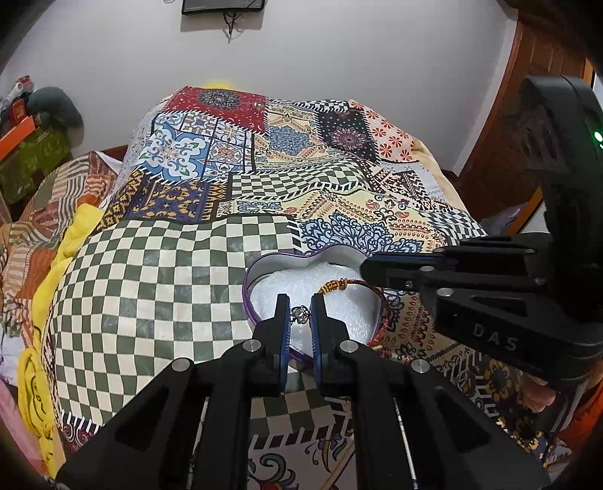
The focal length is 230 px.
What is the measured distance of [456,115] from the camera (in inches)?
53.91

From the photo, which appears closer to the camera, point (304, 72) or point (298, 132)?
point (298, 132)

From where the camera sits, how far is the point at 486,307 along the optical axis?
0.210 feet

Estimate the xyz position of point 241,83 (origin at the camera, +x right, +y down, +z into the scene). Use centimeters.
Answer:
(-32.7, -86.1, 100.5)

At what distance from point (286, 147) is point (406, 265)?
42.6cm

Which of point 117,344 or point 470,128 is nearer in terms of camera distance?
point 117,344

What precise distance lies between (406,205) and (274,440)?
28.4 centimetres

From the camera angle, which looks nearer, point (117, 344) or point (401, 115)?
point (117, 344)

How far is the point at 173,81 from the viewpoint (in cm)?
86.5

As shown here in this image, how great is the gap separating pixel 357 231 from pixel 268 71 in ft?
3.944

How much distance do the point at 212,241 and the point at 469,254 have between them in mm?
193

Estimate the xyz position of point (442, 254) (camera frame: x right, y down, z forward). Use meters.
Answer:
(0.087, 0.007, 0.126)

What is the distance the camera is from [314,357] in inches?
3.29

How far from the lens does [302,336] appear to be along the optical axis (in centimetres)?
14.0

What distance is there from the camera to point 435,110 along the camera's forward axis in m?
1.330

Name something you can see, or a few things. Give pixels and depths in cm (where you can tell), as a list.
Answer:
- small silver earring (300, 314): 14.9 cm
- heart-shaped purple tin (264, 264): 16.7 cm
- wooden door (502, 138)
- yellow cloth (49, 283)
- patchwork bedspread (283, 189): 30.7 cm
- bracelet (341, 284)

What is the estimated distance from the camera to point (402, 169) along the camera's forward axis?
526mm

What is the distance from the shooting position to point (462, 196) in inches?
67.08
